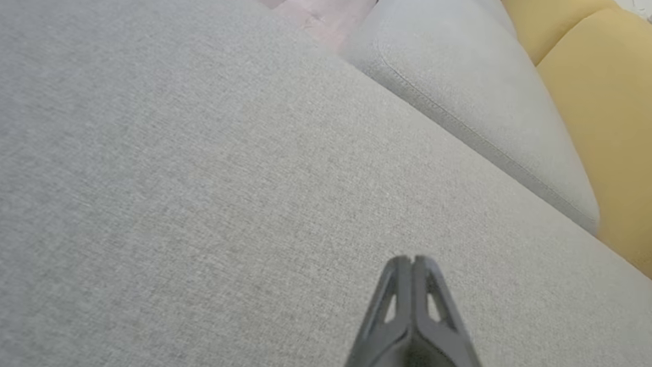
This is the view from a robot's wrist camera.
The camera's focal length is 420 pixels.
Which is the far one, point (624, 112) or point (447, 358)?

Point (624, 112)

Measure point (624, 112) to point (510, 198), straight line.

0.732 m

Range to point (184, 147)?

0.246 m

Not the pixel distance, the real one: how far is point (447, 358) from point (427, 40)?

0.759 m

How far from point (455, 45) is point (312, 178)?

0.647 m

How far back from the lens is point (312, 178)?

0.275 m

Find the distance between point (427, 40) and the camera.

0.751 m

the depth at point (510, 198)?

0.417 m

